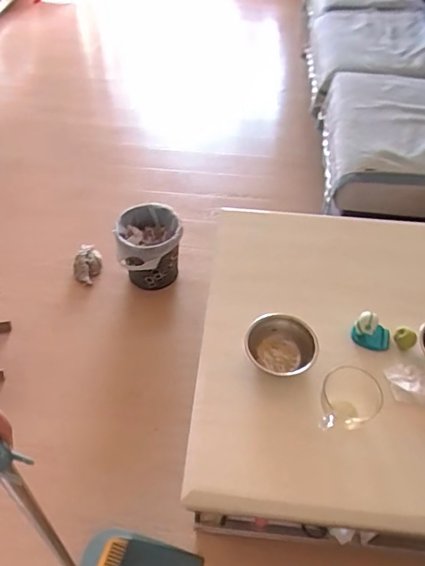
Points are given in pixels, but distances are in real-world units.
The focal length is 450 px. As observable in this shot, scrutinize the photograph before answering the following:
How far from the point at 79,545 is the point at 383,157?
1.445 m

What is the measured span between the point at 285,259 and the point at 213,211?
82.1cm

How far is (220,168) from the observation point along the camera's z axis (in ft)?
6.829

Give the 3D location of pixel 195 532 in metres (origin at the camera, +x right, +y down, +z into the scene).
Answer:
(-0.041, 0.624, 1.137)

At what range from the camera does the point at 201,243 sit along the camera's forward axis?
1.759m

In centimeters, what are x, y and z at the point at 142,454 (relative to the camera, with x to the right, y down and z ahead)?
(-19.5, 47.8, 127.0)

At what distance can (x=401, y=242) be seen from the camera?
115.7cm

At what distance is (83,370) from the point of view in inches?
57.75

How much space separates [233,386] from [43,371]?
0.800 meters

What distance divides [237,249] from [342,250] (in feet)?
0.894

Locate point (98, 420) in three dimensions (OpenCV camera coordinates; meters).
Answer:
(-0.336, 0.406, 1.337)

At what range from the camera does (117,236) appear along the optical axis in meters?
1.518

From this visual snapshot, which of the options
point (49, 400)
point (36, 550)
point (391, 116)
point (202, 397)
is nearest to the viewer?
point (202, 397)

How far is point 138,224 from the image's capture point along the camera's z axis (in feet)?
5.274

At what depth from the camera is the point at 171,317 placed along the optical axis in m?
1.623

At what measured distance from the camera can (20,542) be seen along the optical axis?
1111 millimetres

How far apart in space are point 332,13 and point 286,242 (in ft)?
5.894

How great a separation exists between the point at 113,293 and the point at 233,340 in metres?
0.844

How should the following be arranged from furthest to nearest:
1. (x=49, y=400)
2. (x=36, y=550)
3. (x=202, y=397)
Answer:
1. (x=49, y=400)
2. (x=36, y=550)
3. (x=202, y=397)

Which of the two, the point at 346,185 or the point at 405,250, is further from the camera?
the point at 346,185

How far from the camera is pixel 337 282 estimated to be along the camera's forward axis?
3.775 ft

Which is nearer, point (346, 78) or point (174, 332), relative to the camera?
point (174, 332)

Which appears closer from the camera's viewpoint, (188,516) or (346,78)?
(188,516)
